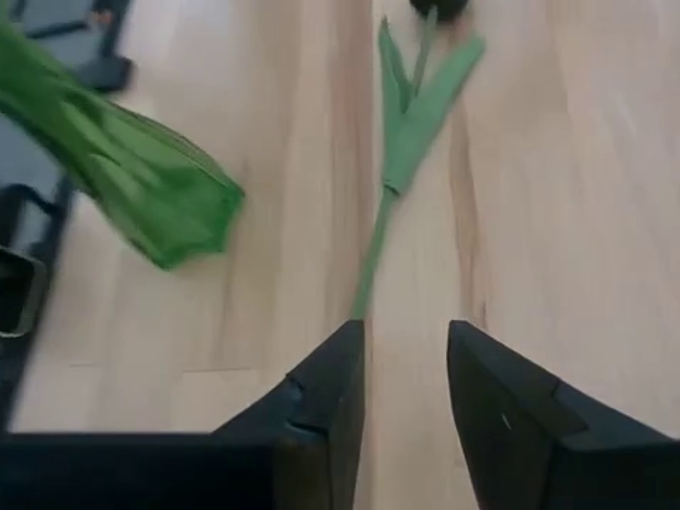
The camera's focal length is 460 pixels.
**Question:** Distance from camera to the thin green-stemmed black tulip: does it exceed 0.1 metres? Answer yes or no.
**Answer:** yes

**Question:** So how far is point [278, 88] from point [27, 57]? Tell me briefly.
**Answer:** They're about 0.143 metres apart.

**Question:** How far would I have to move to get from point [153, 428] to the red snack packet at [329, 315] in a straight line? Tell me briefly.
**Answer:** I can't find the red snack packet in this picture.

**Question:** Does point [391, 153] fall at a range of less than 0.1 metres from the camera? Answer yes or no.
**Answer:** no

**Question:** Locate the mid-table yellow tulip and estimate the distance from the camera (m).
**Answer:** I can't tell, because I don't see any mid-table yellow tulip.

